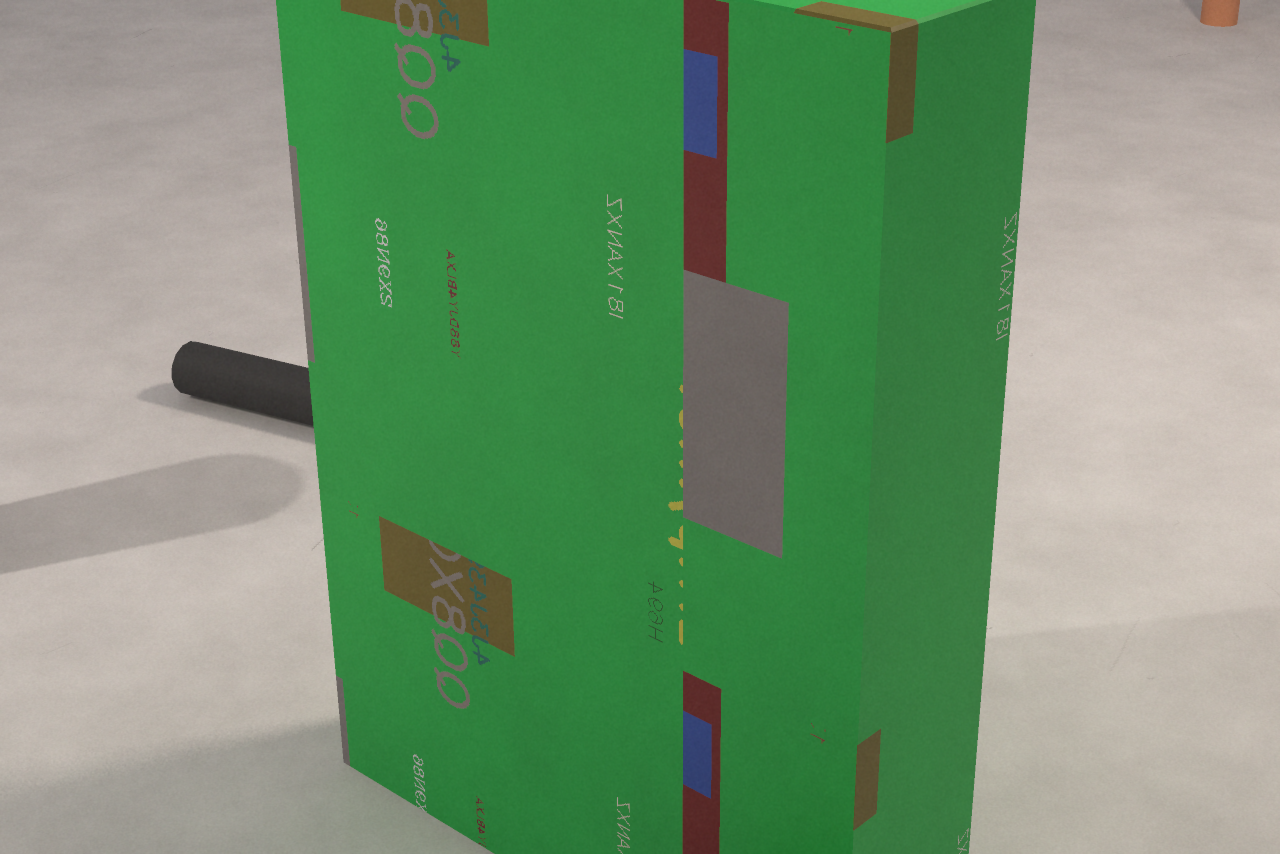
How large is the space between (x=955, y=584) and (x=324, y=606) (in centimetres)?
31.9

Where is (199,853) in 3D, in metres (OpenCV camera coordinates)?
(-0.136, 0.132, 0.607)

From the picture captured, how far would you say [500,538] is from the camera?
55.0cm

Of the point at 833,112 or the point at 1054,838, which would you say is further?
the point at 1054,838

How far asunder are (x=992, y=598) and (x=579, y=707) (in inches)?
9.59

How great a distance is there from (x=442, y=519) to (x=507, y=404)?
0.05 m

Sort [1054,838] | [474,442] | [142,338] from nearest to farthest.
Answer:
[474,442] → [1054,838] → [142,338]

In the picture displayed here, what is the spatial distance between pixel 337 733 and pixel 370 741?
0.118 feet

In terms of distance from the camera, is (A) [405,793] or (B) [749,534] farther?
(A) [405,793]

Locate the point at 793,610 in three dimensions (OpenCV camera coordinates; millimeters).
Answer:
(37, 45, 478)

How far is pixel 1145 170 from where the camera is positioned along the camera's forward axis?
1.20 m

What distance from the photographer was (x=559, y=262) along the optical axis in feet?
1.62

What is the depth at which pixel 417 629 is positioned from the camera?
593 mm

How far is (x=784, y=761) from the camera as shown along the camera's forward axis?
0.50m

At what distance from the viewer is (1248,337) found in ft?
3.17

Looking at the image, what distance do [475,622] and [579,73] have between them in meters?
0.18

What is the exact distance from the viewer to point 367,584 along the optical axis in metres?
0.60

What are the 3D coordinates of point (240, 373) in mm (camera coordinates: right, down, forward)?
(-179, -24, 883)

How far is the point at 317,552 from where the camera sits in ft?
2.55

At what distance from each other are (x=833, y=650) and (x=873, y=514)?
1.58 inches

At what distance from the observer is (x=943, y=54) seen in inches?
16.50

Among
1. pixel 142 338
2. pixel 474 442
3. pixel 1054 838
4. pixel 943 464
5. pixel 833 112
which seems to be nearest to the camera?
pixel 833 112

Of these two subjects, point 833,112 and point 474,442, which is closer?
point 833,112
